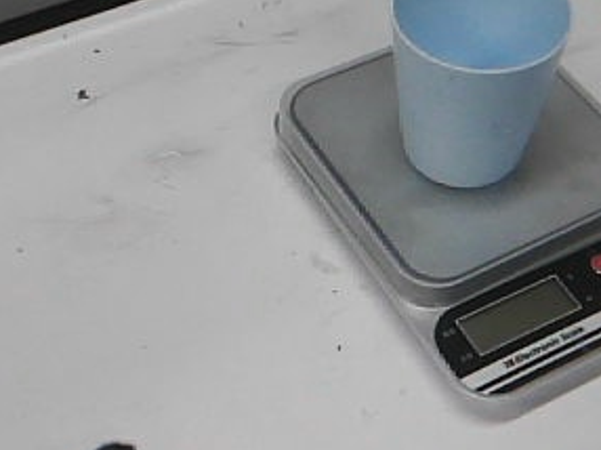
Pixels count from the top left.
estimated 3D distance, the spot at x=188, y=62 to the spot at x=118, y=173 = 91 millimetres
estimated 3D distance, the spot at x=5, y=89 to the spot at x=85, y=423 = 220 millimetres
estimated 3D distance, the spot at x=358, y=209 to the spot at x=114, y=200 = 132 millimetres
